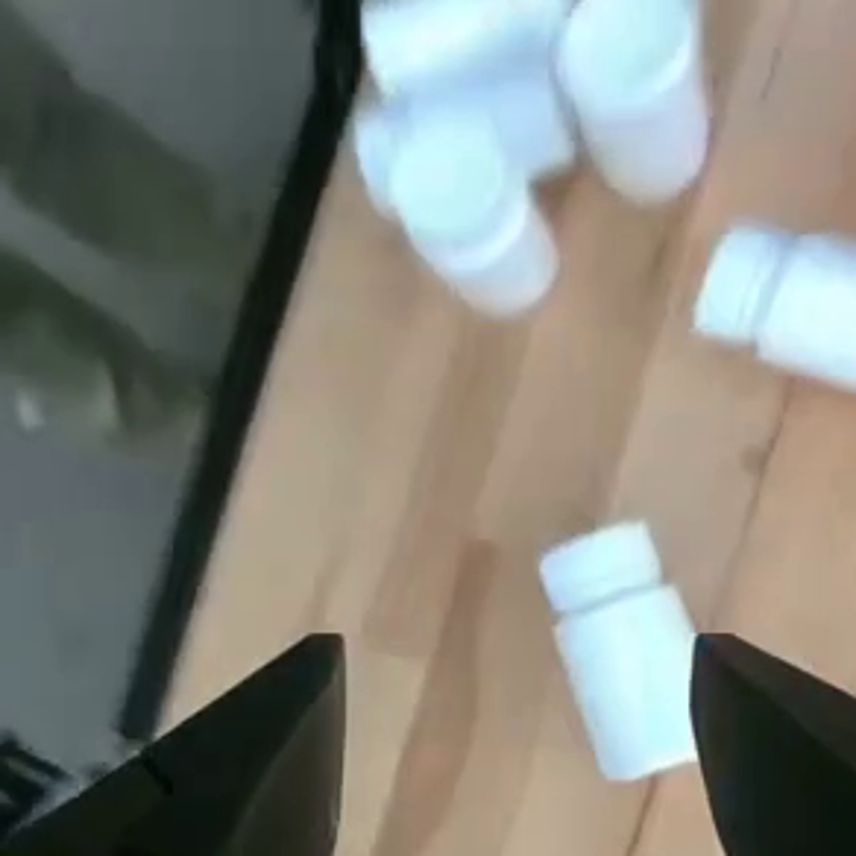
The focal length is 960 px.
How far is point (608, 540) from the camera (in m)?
0.277
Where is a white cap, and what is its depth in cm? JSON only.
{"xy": [751, 253], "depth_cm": 28.0}
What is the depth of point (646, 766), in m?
0.264
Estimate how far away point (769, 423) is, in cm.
30.9
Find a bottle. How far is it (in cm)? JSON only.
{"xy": [848, 309], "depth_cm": 26.6}
